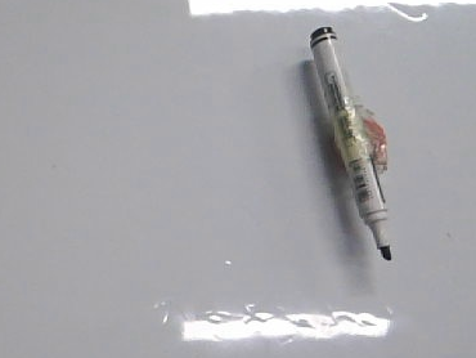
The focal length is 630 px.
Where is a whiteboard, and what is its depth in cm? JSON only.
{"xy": [52, 174], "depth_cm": 36.1}
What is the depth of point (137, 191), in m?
0.36
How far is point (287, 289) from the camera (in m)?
0.35
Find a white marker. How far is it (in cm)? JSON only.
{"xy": [349, 129], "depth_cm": 34.7}
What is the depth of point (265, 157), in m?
0.37
